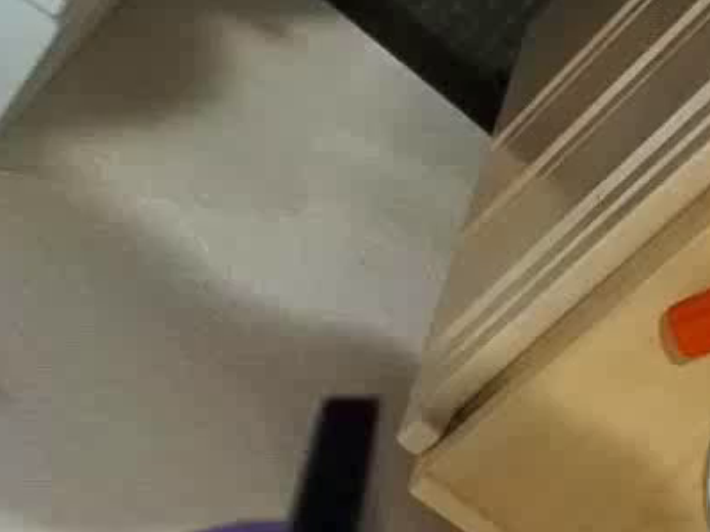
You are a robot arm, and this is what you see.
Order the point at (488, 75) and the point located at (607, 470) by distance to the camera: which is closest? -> The point located at (607, 470).
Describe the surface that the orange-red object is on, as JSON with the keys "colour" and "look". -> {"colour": "light tan", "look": "smooth, like pale wood"}
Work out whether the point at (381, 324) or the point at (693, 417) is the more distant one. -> The point at (381, 324).
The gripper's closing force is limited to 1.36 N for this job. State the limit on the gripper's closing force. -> The gripper's closing force is limited to 1.36 N.
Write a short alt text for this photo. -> A blurry, tilted view of a pale floor beside light wooden furniture, with an orange-red object at the right edge.
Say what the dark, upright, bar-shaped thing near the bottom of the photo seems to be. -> It looks like a blurry black finger or part of the gripper, though its exact identity isn't clear.
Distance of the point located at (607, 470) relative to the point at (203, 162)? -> 17.9in.
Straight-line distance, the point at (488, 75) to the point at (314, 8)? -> 8.3in.
